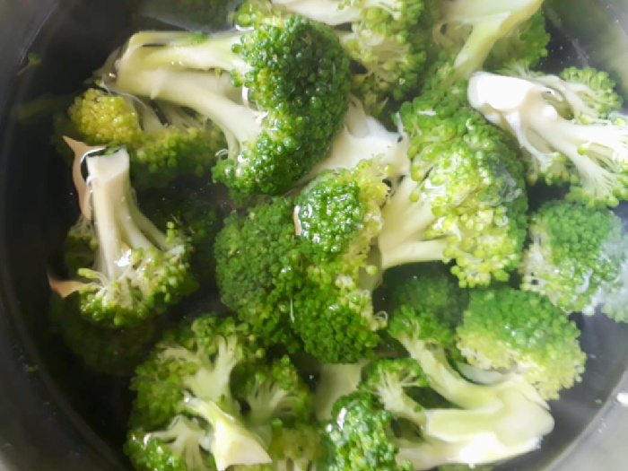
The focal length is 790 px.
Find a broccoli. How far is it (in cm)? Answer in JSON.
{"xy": [255, 98], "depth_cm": 21.8}
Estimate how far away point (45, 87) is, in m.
0.229
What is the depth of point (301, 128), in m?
0.216
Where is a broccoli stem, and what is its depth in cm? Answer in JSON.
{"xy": [193, 98], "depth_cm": 23.1}
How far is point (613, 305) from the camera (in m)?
0.229
